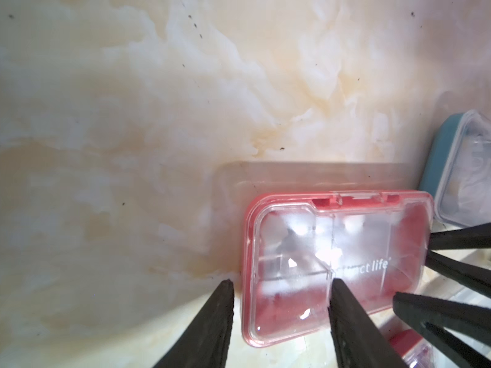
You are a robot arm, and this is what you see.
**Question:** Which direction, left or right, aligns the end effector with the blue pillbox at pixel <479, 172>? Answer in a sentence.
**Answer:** Horizontally, the blue pillbox at pixel <479, 172> is offset from the gripper to the right.

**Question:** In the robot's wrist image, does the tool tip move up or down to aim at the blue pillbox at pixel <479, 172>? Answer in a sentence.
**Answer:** In this camera frame, the fingers aim at the blue pillbox at pixel <479, 172> once they move up.

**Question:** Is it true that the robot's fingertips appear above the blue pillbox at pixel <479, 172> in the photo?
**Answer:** No.

